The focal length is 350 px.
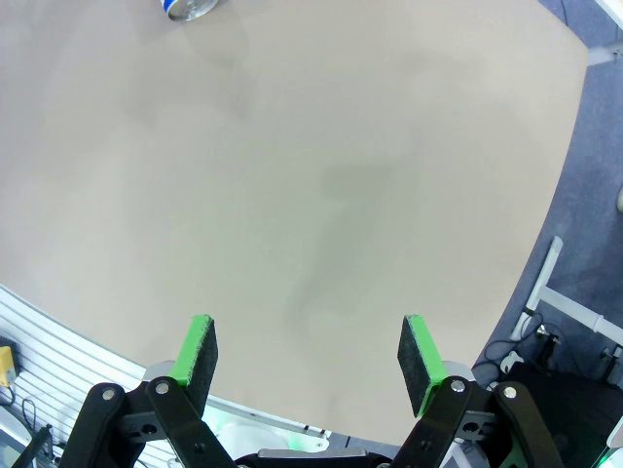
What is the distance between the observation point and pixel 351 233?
1.126 feet

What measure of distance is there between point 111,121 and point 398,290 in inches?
13.65

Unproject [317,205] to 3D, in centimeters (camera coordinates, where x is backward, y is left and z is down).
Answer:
(-33.6, -0.5, -3.4)

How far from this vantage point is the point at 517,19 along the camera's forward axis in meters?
0.312

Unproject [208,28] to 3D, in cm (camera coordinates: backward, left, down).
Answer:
(-29.8, 10.3, -21.1)

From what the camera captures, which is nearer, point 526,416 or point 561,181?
point 526,416

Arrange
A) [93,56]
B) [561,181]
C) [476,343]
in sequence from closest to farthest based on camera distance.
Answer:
1. [93,56]
2. [476,343]
3. [561,181]

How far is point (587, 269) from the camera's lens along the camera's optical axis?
133.1 cm

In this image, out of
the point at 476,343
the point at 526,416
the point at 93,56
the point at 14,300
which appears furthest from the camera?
the point at 14,300

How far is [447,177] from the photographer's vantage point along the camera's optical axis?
33.9 centimetres

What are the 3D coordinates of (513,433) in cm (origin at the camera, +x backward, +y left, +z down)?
(-7.4, -5.4, 5.1)

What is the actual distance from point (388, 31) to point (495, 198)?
0.209m

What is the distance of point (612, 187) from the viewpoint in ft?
4.150

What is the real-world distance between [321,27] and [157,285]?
309mm

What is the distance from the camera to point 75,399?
0.501 meters

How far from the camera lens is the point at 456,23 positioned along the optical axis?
311 millimetres

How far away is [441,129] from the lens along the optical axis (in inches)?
12.99

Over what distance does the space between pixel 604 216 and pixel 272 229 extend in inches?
68.64

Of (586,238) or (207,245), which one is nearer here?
(207,245)

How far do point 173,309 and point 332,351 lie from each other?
0.573 ft

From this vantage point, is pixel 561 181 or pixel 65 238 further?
pixel 561 181

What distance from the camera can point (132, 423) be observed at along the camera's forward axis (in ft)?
0.272

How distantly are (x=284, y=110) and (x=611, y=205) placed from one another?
178.1 centimetres
